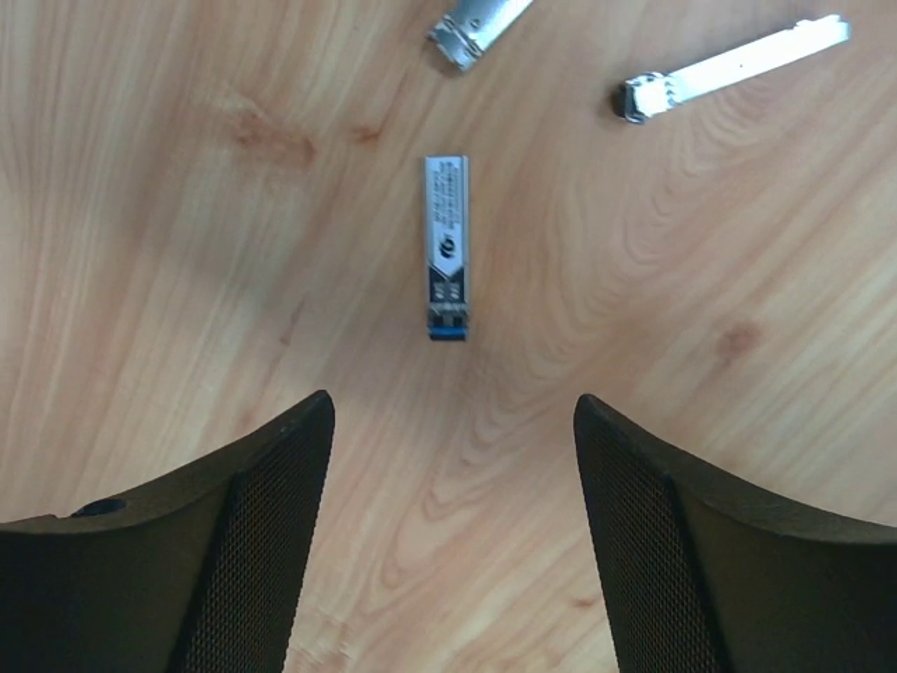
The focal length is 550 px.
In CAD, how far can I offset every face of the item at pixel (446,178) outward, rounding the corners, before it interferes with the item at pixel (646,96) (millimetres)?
45
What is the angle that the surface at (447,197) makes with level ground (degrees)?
13
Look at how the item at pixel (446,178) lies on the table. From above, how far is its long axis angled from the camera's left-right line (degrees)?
89
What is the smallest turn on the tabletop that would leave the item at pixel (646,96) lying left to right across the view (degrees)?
22
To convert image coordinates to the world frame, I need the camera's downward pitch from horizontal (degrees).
68
